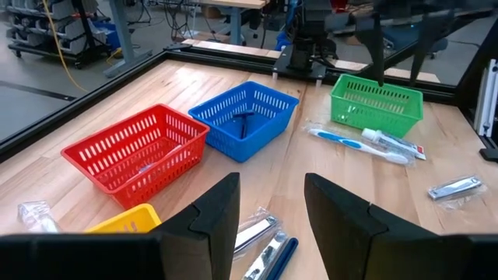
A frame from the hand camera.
For the fingers to point straight at the nail clipper at pixel [457, 187], how much horizontal and vertical travel is needed? Answer in metres.
Answer:
right: 0.273, down: 0.120
what's the side-to-side gap from the fingers to the tube at pixel [393, 143]
Answer in metres.
Answer:
right: 0.222
How far forward until the jaws are level with the nail clipper at pixel [457, 187]? Answer in metres.
Answer:
0.207
How much further along its pointing direction must the tool tip go to reach the level of the tube at pixel [393, 143]? Answer in metres.
Answer:
0.290
What's the fingertip-to-target distance if the target is the toothbrush at pixel [358, 144]? Answer in metres.
Answer:
0.343
